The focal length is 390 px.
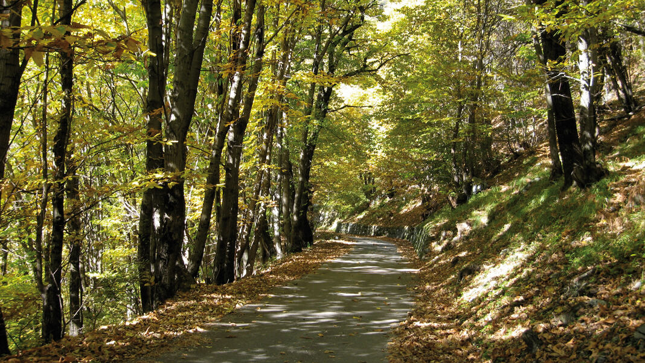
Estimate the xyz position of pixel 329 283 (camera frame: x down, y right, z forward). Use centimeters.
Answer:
(263, 18, 992)

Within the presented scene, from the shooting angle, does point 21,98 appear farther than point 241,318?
Yes

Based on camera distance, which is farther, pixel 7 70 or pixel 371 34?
pixel 371 34

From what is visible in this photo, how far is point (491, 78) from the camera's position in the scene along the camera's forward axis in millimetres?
15461

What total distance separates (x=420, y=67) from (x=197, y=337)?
1314 centimetres

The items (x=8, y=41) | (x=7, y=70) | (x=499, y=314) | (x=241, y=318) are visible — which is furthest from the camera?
(x=241, y=318)

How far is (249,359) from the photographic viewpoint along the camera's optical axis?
184 inches

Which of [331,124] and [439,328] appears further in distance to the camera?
[331,124]

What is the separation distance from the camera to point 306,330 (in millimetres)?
6066

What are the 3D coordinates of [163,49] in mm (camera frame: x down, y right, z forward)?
(-2585, -3098, 7535)

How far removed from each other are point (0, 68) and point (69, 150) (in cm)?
474

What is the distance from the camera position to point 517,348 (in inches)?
177

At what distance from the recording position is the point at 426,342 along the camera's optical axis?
5.47 metres

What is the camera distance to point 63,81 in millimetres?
6340

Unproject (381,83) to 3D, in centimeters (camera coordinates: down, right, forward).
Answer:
(-416, 253, 1638)

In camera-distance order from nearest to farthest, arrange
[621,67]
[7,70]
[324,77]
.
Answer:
[7,70] < [324,77] < [621,67]

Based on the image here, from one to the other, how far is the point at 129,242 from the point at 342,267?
8.49 m

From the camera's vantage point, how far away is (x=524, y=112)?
13133 mm

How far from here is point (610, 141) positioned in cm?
1197

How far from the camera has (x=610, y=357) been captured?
3537mm

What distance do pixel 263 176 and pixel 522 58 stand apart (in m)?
15.8

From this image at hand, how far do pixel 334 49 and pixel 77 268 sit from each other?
1177 centimetres

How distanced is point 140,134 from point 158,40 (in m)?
1.65
